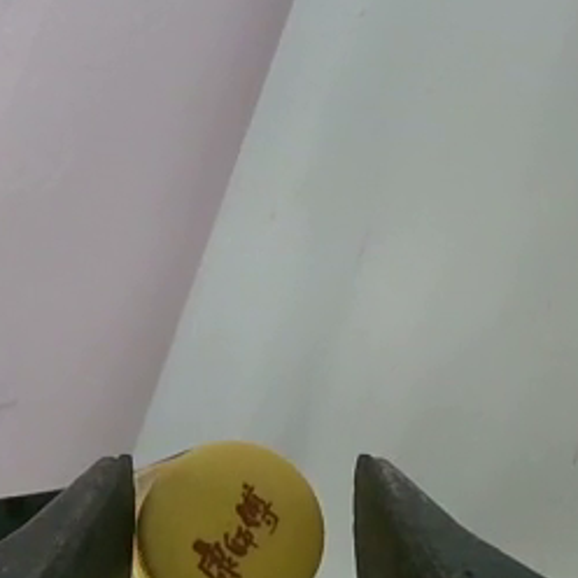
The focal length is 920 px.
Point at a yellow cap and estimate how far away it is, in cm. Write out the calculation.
Position in the image: (227, 516)
Edge pixels: (138, 539), (322, 539)
Size in the image = 322 - 138 = 184 px
True size ≈ 2.9 cm
Depth = focal length × true size / size in the image = 920 × 2.9 / 184 = 14.5 cm
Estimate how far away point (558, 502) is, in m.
0.414
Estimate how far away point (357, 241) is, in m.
0.614
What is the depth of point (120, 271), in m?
0.850
